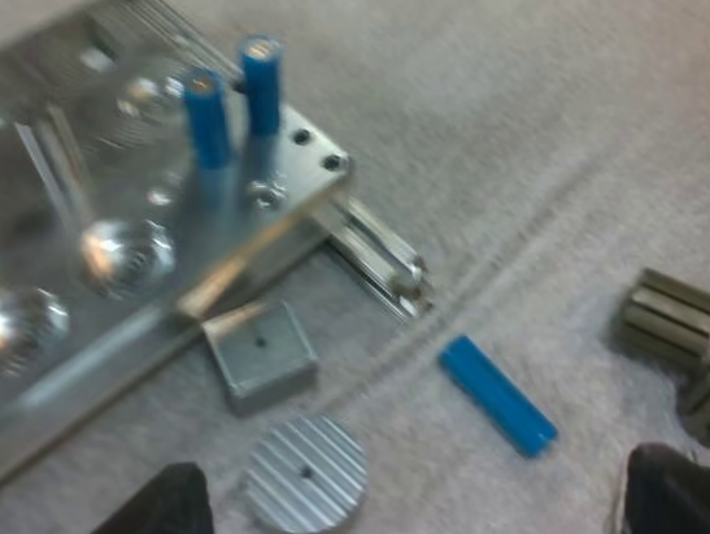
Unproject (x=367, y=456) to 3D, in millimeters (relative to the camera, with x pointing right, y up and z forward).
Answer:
(6, -86, 358)

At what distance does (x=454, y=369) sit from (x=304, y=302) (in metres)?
0.084

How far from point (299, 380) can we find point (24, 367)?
0.371 ft

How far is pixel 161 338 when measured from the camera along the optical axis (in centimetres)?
35.1

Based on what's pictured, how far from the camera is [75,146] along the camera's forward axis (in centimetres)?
38.0

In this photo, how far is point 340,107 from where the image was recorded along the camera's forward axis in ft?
1.558

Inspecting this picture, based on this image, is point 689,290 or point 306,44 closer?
point 689,290

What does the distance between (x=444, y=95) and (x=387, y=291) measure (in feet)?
0.500

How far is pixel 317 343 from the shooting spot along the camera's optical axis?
0.389 m

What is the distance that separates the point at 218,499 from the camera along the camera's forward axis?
34.7 cm

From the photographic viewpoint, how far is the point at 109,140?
38.2 centimetres

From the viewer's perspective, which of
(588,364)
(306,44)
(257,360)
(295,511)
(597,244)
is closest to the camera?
(295,511)

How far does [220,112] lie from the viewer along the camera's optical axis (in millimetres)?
350

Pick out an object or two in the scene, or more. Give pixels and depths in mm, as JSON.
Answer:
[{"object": "fixture", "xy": [85, 241], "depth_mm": 352}, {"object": "round disc", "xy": [306, 476], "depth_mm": 325}, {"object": "upright cylinders", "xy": [209, 117], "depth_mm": 348}]

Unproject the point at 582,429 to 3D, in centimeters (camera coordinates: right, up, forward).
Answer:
(10.6, -7.6, 36.7)

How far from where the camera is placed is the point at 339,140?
46.1 cm

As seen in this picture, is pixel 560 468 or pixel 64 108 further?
pixel 64 108
